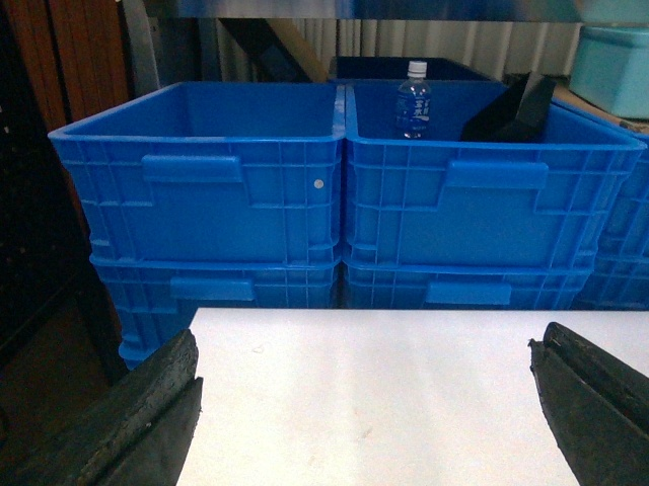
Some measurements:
What's the depth to the point at x=569, y=223?
Answer: 46.7 cm
please estimate depth for the point at x=164, y=351
Answer: 8.9 cm
Calculate the distance from the point at x=381, y=194 to the point at x=167, y=455.
Answer: 39.1 cm
